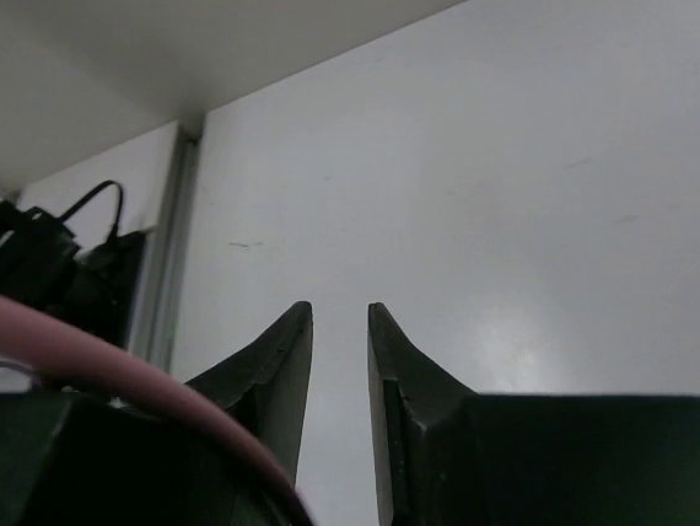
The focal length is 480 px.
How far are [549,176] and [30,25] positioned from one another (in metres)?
0.580

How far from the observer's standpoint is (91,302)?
0.444m

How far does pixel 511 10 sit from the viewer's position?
0.531 meters

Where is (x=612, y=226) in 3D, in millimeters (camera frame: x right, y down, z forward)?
(187, -26, 338)

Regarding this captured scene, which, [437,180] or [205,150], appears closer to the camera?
[437,180]

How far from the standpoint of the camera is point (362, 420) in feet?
1.083

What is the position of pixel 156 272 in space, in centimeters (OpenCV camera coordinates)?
(-20.1, 0.9, 50.2)

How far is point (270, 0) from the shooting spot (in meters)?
0.540

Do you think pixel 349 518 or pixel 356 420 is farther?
pixel 356 420

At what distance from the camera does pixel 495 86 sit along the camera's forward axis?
18.42 inches

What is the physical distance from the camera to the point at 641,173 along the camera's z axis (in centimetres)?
35.3

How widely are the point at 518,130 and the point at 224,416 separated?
1.378 feet

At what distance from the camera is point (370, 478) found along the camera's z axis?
0.306 meters

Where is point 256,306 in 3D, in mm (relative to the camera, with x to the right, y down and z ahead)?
(-83, 38, 427)

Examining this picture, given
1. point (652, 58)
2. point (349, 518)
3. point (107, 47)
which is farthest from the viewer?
point (107, 47)

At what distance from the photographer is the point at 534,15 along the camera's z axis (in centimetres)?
50.9

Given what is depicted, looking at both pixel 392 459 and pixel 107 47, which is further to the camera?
pixel 107 47

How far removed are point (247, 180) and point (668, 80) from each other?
41.4 centimetres

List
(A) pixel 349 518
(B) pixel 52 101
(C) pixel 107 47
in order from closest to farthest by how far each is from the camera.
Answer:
(A) pixel 349 518 < (C) pixel 107 47 < (B) pixel 52 101

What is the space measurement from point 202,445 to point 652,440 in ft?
0.137

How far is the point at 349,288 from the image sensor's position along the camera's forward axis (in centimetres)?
39.9

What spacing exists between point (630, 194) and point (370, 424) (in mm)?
249

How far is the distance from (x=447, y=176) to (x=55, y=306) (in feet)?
1.194
